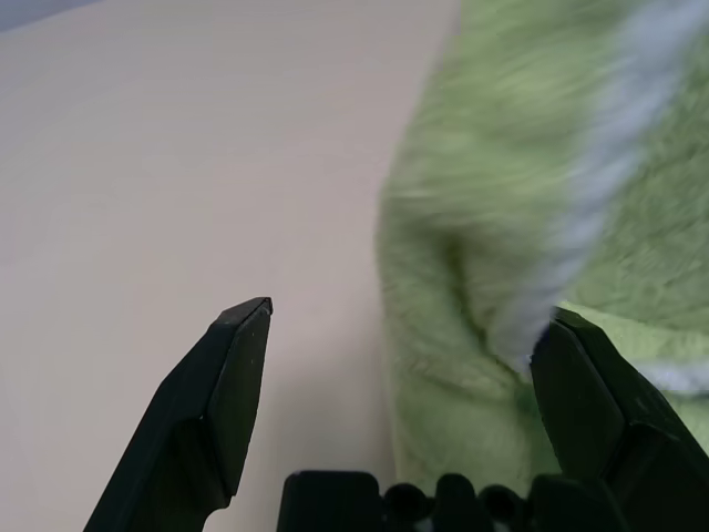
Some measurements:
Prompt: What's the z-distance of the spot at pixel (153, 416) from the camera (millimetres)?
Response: 76

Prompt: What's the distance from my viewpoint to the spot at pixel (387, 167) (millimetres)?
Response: 323

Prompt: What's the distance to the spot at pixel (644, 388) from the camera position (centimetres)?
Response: 7.9

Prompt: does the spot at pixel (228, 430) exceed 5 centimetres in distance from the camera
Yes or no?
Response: yes

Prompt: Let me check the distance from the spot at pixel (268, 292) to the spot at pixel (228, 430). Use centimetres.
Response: 18.5

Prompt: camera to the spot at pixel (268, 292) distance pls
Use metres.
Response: 0.269

